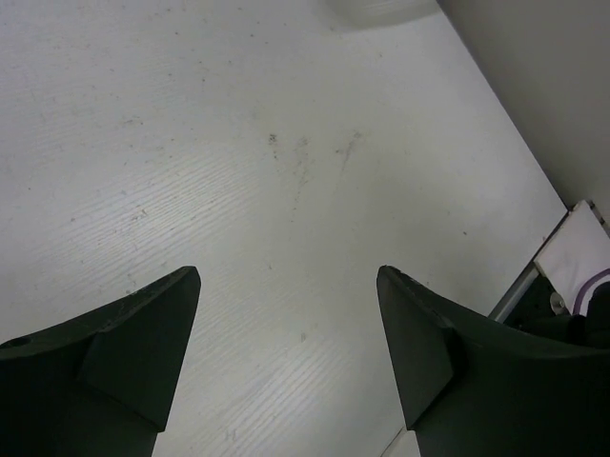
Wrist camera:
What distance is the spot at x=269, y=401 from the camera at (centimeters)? The estimated depth of the spot at x=269, y=401 from the camera is 26.8 centimeters.
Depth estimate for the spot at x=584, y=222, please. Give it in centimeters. The spot at x=584, y=222 appears at a camera distance of 53.6 centimeters.
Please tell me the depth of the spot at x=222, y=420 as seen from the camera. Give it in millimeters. Along the camera's viewing axis, the spot at x=222, y=420 is 250 millimeters out.
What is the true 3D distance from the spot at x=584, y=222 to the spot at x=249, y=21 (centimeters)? The distance of the spot at x=584, y=222 from the spot at x=249, y=21 is about 53.4 centimeters.
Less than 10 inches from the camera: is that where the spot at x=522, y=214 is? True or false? false
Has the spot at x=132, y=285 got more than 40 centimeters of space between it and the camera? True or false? false
